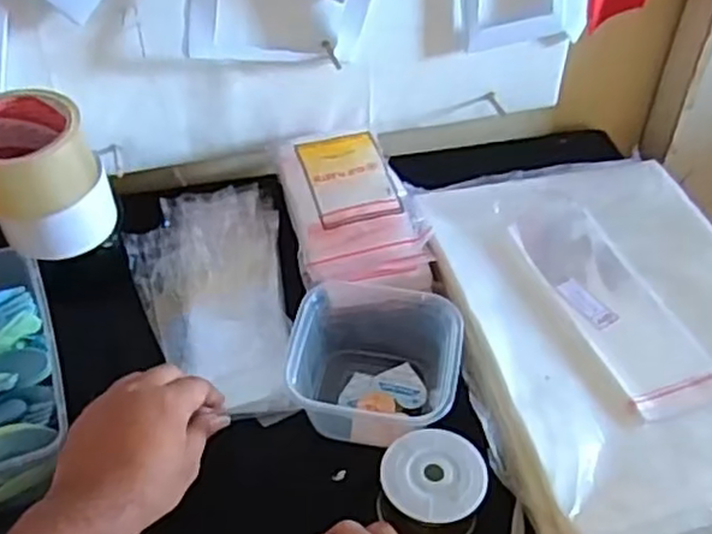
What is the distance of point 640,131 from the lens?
2.792 ft

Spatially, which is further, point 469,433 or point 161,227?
point 161,227

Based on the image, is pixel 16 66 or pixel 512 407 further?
pixel 16 66

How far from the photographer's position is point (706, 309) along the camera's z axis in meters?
0.601

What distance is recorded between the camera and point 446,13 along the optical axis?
69.5cm

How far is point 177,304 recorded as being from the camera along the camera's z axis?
2.076ft

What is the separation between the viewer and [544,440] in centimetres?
50.3

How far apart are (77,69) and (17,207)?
0.135 metres

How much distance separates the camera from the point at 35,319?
0.572 metres

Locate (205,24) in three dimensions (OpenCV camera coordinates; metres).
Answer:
(-0.117, -0.183, 0.619)

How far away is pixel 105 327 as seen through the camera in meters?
0.626

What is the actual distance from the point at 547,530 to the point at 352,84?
42.6cm

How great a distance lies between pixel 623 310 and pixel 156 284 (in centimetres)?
37.6

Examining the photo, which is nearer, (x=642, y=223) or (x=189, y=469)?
(x=189, y=469)

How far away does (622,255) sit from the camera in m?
0.643

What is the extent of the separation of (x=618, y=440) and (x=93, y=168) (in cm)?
43.6

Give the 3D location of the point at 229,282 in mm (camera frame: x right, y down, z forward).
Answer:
(-108, 15, 652)

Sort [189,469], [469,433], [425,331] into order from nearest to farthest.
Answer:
1. [189,469]
2. [469,433]
3. [425,331]

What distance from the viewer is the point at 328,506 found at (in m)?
0.509

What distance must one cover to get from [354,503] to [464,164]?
17.20 inches

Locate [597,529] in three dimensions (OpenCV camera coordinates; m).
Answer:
(0.148, 0.162, 0.456)

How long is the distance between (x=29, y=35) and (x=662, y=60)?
1.953 feet

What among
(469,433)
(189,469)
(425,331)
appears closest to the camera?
(189,469)
